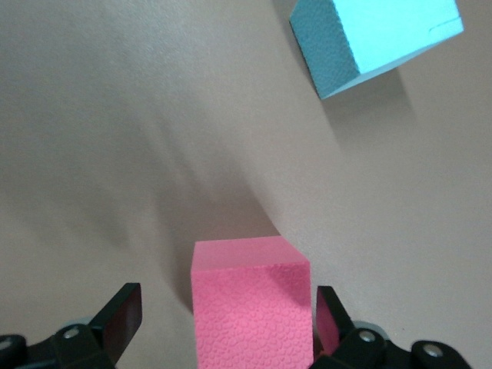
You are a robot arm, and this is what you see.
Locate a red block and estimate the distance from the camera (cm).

253,308, 15 centimetres

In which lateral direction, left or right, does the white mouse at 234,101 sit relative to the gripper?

white mouse not visible

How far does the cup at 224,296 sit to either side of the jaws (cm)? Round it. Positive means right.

not in view

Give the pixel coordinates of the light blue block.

377,39

